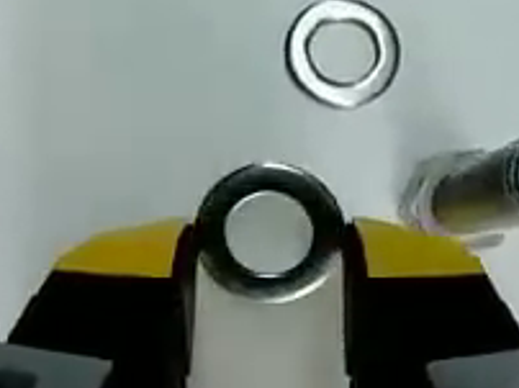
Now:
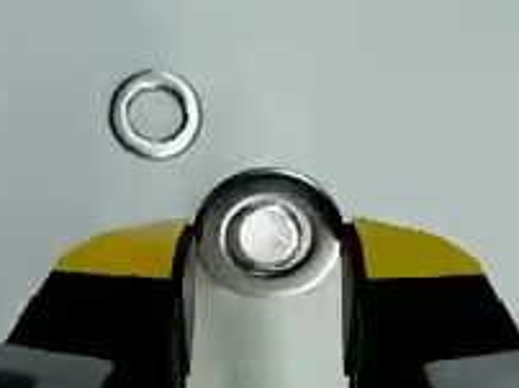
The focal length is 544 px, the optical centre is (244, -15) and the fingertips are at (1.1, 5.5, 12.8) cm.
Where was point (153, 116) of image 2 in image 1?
[339, 55]
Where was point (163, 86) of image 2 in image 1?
[348, 18]
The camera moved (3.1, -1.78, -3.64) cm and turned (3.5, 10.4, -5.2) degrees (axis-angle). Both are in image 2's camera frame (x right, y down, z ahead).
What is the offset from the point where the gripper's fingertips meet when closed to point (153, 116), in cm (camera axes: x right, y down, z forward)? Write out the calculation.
Same point in image 1: (339, 55)
Lens distortion: small
With the camera's turn undone = (339, 55) rotated by (-3.5, -10.4, 5.2) degrees = (232, 92)
Parallax in x = 232 − 153 = 79 px
Pixels from centre = 232 − 244 = -12 px
Depth = (focal length × move right − pixels from centre × move ahead) / parallax = (544 × 3.1 − (-12) × (-3.64)) / 79 = (1686.4 − 43.68) / 79 = 1642.72 / 79 = 20.8 cm
Right of the camera ≈ -3.6 cm
Down from the camera ≈ 5.2 cm
Offset = (right, down, depth) − fingertips = (-3.6, 5.2, 20.8) − (1.1, 5.5, 12.8) = (-4.7, -0.3, 8.0) cm
If I closed now, would that point be between the fingertips? no
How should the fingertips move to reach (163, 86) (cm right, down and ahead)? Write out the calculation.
Same point in image 1: (348, 18)
Lens distortion: small
With the camera's turn undone = (348, 18) rotated by (-3.5, -10.4, 5.2) degrees = (244, 55)
Parallax in x = 244 − 163 = 81 px
Pixels from centre = 244 − 244 = 0 px
Depth = (focal length × move right − pixels from centre × move ahead) / parallax = (544 × 3.1 − 0 × (-3.64)) / 81 = (1686.4 − 0) / 81 = 1686.4 / 81 = 20.8 cm
Right of the camera = (x − centre x) × depth / focal length = (163 − 244) × 20.8 / 544 = -3.1 cm
Down from the camera = (y − centre y) × depth / focal length = (86 − (-15)) × 20.8 / 544 = 3.9 cm
Offset = (right, down, depth) − fingertips = (-3.1, 3.9, 20.8) − (1.1, 5.5, 12.8) = (-4.2, -1.6, 8.0) cm
If I closed now, would that point be between the fingertips? no
